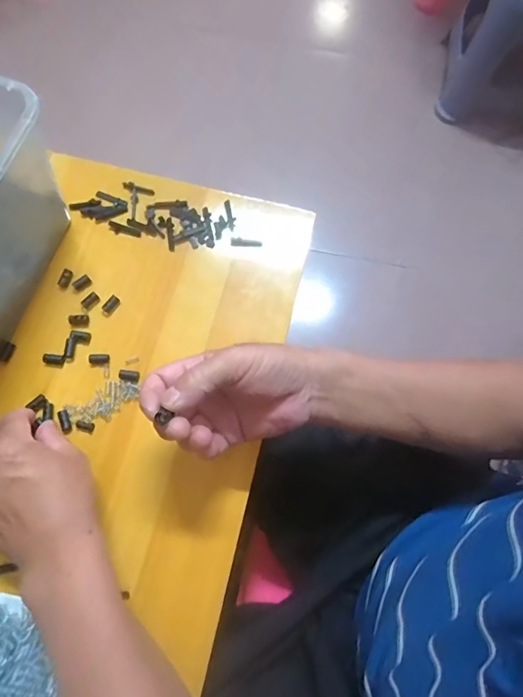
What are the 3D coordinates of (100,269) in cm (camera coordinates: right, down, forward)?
(-16.5, -8.1, 44.2)

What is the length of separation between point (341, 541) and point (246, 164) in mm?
1583

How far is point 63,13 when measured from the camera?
1464mm

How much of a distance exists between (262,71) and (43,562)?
1.579 meters

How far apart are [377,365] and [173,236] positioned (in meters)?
0.254

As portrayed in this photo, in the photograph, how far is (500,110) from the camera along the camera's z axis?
3.384 ft

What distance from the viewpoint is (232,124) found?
5.247ft

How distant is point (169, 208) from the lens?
0.459m

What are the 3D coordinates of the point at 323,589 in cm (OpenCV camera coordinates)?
(6.4, 24.8, 44.3)

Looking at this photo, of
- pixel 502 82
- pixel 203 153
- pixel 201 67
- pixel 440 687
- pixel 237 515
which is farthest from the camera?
pixel 203 153

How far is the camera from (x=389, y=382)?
0.343 metres

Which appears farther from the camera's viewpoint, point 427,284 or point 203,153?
point 203,153

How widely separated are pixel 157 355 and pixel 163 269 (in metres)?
0.093

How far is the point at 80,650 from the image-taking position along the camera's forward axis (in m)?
0.279

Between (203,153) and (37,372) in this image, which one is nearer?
(37,372)

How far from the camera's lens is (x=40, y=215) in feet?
1.465

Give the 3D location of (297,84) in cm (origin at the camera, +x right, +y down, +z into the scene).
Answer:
(12.0, -89.6, 145.8)

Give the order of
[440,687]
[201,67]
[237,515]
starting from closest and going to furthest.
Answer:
[440,687] < [237,515] < [201,67]

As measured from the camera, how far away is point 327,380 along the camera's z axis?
0.328 meters

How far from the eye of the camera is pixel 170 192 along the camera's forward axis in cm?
46.2

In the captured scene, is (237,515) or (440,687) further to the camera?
(237,515)

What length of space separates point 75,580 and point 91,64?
69.66 inches

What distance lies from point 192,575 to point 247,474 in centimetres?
9.5
